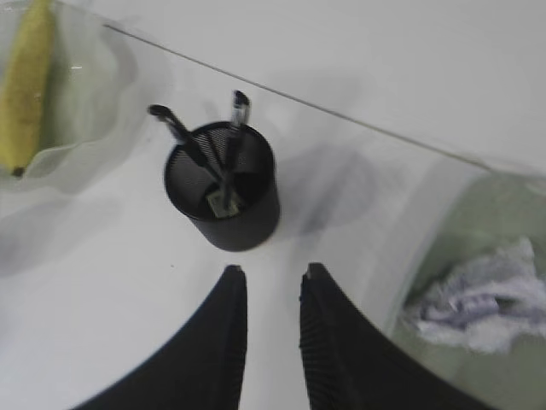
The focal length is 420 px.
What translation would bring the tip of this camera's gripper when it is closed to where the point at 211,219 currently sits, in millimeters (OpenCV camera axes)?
(-44, -4, 173)

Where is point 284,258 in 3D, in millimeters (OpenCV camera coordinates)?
(9, 63, 382)

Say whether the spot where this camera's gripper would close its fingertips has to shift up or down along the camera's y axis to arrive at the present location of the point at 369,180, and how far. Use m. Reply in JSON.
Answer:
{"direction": "up", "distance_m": 0.033}

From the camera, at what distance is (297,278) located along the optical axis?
37.4 cm

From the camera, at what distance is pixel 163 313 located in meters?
0.374

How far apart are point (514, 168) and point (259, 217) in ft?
0.812

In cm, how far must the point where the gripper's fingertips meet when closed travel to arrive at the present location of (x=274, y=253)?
26.5

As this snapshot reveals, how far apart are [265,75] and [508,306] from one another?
0.315m

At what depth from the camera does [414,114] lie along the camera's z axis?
1.391 feet

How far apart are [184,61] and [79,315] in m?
0.286

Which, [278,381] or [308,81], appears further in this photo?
[308,81]

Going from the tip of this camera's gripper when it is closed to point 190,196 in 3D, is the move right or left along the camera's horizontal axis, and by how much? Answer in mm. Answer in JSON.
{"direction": "left", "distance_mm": 73}

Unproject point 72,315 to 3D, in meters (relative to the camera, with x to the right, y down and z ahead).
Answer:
(-0.183, 0.114, 0.381)

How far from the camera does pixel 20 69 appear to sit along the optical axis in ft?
1.453

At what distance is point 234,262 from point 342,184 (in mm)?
126

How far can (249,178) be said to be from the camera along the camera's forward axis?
1.327 feet

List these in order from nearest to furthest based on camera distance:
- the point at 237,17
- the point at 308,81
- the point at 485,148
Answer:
the point at 485,148 < the point at 308,81 < the point at 237,17

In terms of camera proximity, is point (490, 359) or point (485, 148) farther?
point (485, 148)

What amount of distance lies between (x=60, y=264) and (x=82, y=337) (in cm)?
7.3

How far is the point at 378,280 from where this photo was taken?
36.6 cm

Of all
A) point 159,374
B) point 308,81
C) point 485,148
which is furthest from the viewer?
point 308,81

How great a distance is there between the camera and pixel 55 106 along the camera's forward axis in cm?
46.7

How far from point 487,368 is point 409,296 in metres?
0.078

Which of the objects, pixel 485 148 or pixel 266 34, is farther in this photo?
pixel 266 34

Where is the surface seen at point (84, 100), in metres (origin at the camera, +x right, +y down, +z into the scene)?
(-0.209, -0.097, 0.464)

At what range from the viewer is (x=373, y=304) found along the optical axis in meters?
0.359

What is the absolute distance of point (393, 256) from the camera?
0.373 m
